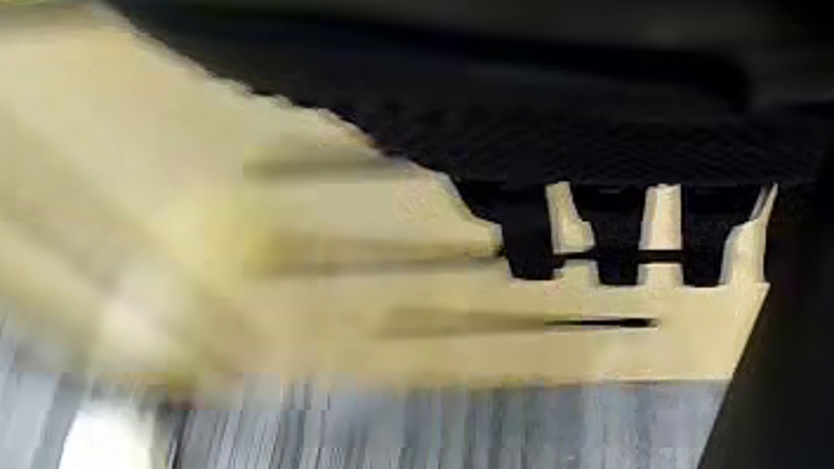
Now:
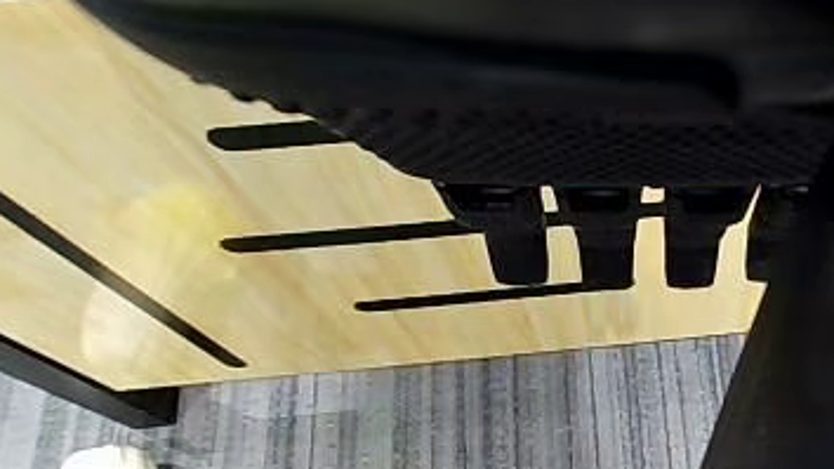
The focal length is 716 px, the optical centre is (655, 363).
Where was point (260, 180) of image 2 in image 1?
[292, 200]
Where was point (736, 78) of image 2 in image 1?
on the gripper
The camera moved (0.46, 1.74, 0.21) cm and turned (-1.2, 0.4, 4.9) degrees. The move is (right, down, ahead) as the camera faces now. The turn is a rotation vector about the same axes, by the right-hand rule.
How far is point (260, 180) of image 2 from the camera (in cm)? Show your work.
In image 1: (292, 200)
Lens distortion: small
Without the rotation = (292, 200) rotated by (1.2, -0.4, -4.9) degrees = (271, 216)
Shift in y = 216 - 180 = 36 px
Pixels from centre = 216 - 363 = -147 px
Depth = (focal length · move down - pixels from centre · move ahead) / shift = (716 · 1.74 - (-147) · 0.21) / 36 = (1245.84 - (-30.87)) / 36 = 1276.71 / 36 = 35.5 cm
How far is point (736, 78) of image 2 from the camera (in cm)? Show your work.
In image 1: it moves with the camera, so can't triangulate
Estimated depth ≈ 6.5 cm
